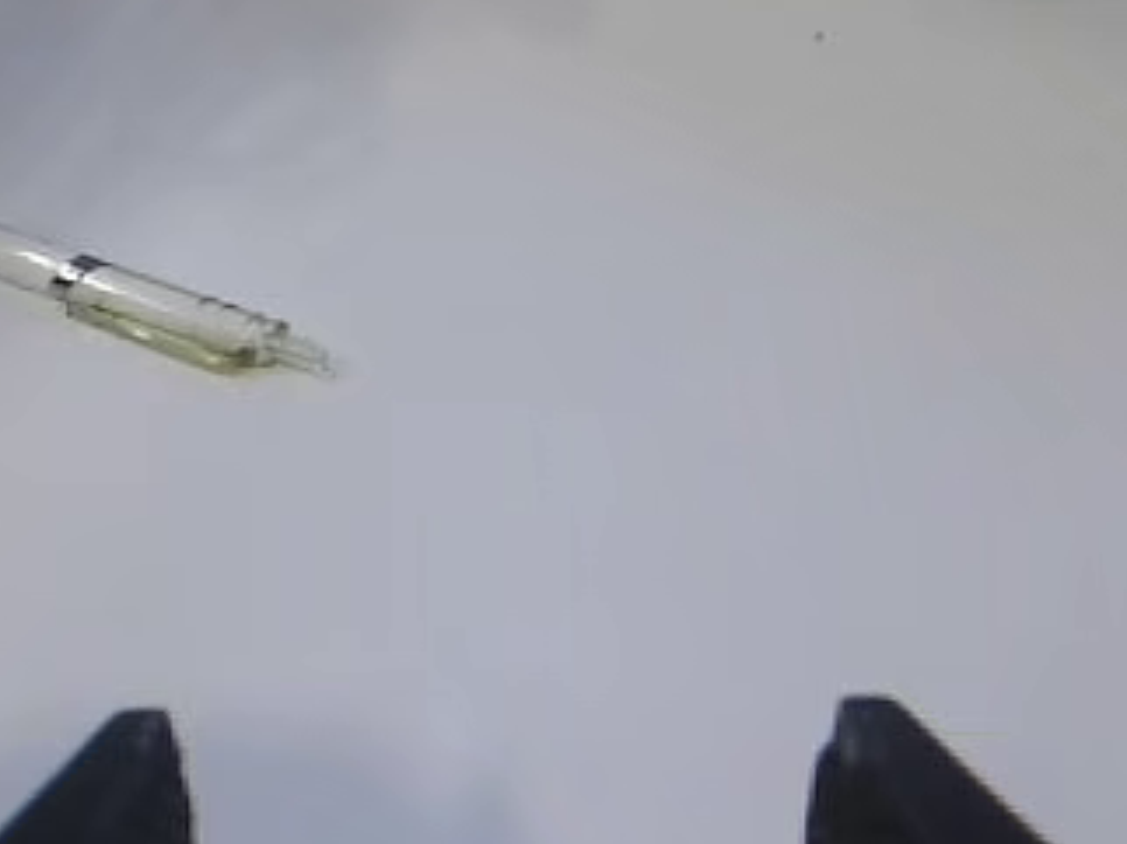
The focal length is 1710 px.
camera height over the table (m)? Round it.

0.33 m.

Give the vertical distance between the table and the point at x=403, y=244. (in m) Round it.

0.00 m.

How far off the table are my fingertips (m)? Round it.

0.21 m.

